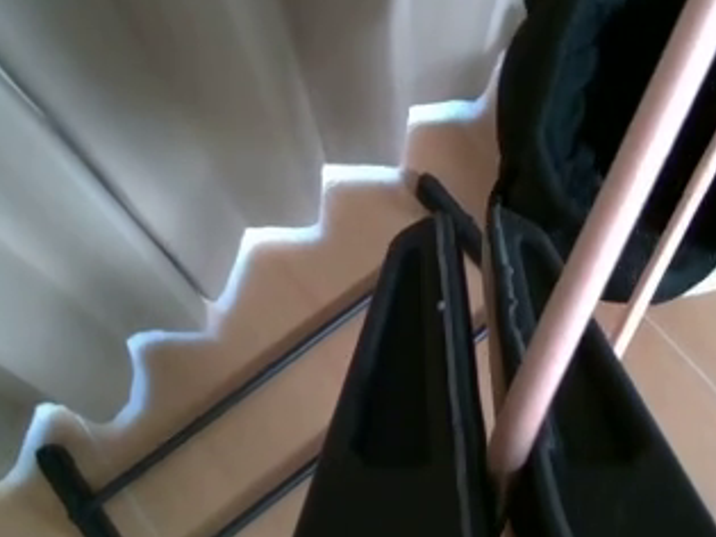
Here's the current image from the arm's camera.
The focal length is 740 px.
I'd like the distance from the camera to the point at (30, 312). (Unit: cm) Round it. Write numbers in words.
ninety-two centimetres
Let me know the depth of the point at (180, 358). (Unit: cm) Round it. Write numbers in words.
one hundred twenty-eight centimetres
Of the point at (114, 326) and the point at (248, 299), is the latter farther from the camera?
yes
